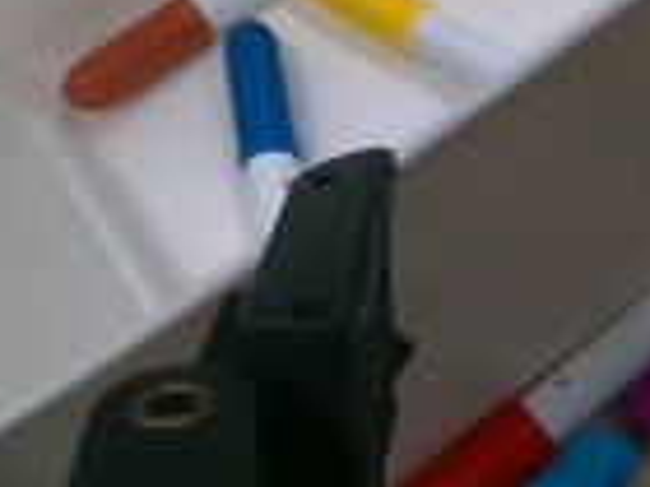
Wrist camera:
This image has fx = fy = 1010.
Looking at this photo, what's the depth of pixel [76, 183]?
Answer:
Looks like 0.297 m.
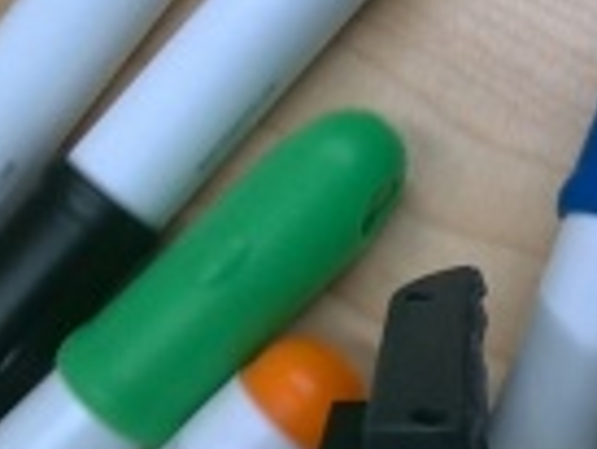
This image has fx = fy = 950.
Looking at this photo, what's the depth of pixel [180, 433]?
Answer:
Looks like 0.111 m.
